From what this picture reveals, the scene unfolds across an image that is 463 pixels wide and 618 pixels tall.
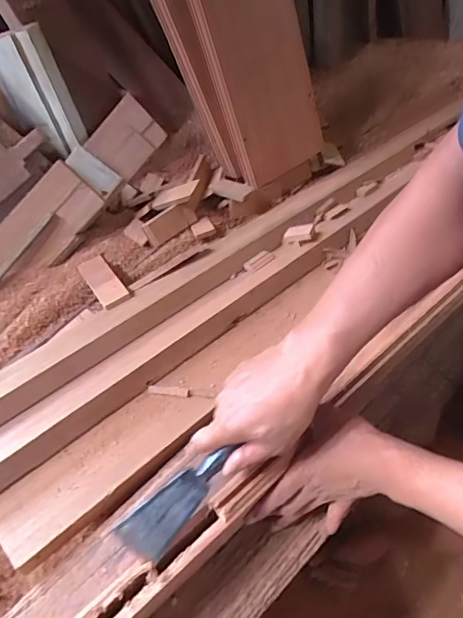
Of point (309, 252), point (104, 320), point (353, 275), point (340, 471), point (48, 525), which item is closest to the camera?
point (353, 275)

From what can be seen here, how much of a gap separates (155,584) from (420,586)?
0.906m

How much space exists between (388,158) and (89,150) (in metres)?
0.612

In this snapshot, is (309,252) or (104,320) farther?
(309,252)

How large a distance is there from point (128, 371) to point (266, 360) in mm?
268

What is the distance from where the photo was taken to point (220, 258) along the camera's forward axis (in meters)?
0.809

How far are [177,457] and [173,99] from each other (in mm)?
912

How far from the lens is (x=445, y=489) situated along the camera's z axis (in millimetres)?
411

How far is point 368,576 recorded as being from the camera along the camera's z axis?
109.5 centimetres

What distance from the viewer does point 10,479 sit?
0.577 meters

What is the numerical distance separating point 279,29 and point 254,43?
7.7cm

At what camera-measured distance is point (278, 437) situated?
1.433 ft

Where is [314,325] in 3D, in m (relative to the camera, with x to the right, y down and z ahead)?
(0.076, 0.015, 0.429)

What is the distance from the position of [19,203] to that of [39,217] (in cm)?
4.2

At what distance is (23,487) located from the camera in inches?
22.79

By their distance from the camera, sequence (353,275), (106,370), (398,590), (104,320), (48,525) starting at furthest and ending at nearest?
(398,590)
(104,320)
(106,370)
(48,525)
(353,275)

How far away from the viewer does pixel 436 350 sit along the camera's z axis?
0.680 m

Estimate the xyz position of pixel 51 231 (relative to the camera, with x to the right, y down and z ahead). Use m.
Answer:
(-0.328, -0.140, 0.853)

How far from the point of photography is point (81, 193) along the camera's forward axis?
2.815 feet

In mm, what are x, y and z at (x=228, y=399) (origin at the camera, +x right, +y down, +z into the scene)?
(-2, 88, 457)

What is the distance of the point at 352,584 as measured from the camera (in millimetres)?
1087

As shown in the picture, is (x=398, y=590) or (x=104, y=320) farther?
(x=398, y=590)

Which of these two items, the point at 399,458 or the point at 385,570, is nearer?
the point at 399,458
